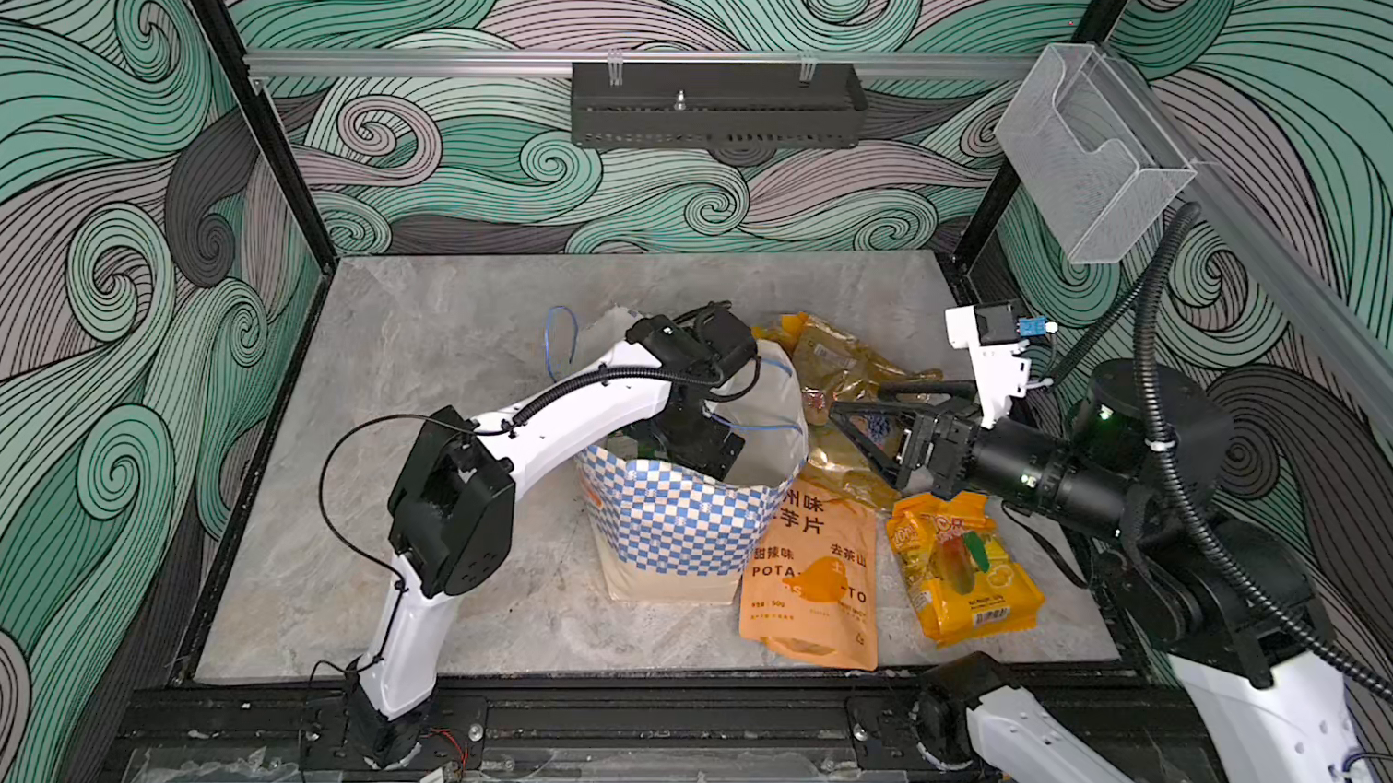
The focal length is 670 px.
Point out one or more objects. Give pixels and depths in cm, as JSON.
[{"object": "orange potato chips bag", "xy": [816, 542], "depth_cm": 86.6}, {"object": "yellow snack bag", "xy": [950, 550], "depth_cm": 84.8}]
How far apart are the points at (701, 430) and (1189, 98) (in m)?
0.713
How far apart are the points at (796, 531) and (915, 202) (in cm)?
67.2
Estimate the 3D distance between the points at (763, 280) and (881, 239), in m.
0.250
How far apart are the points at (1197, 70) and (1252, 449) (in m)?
0.441
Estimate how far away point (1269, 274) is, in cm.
67.5
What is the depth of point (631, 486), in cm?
68.9
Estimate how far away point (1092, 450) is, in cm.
42.8
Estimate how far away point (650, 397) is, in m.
0.598
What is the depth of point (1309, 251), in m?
0.666
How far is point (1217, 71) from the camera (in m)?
0.771
